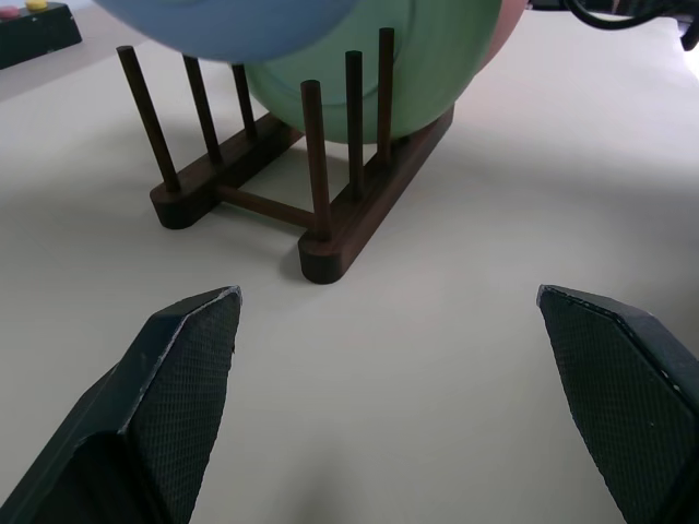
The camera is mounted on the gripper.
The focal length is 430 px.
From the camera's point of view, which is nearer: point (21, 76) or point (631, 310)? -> point (631, 310)
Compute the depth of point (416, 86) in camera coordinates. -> 241 millimeters
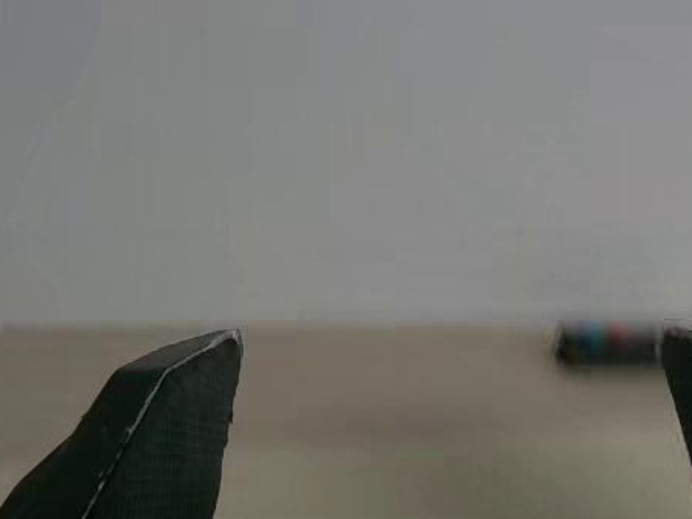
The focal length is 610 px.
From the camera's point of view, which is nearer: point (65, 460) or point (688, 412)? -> point (65, 460)
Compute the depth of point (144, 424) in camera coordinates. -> 67 millimeters
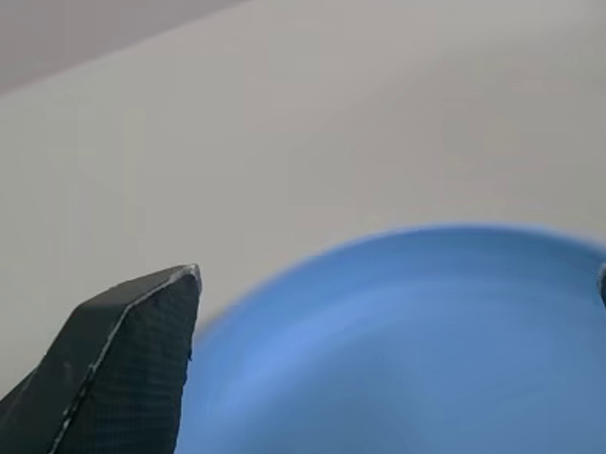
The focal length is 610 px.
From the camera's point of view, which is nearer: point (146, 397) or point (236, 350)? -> point (146, 397)
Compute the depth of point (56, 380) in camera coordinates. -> 66 millimeters
